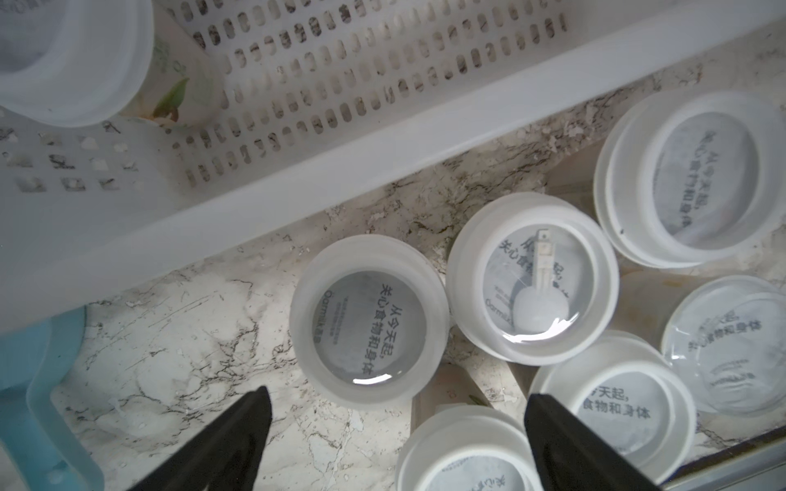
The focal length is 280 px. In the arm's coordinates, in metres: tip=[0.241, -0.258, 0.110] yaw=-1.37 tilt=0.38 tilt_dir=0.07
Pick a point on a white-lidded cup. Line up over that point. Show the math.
White-lidded cup: pixel (369, 318)
Spot straight below the gripper: (394, 375)
Gap right in the image ≈ -0.011 m
Gap up in the image ≈ 0.023 m
Image right, in the arm's axes = (cos(yaw), sin(yaw)) = (cos(-1.37), sin(-1.37)) = (0.199, -0.980)
Image up, in the arm's axes = (-sin(yaw), cos(yaw)) = (0.980, 0.199)
Move = gap right · image right + gap up · image up = -0.011 · (0.199, -0.980) + 0.023 · (0.980, 0.199) = (0.020, 0.015) m
Goal = tip + move = (0.241, -0.258) + (0.020, 0.015) = (0.261, -0.243) m
Length of the move = √(0.020² + 0.015²) = 0.025 m
Lined up already (within 0.02 m)? 0.025 ≥ 0.02, so no
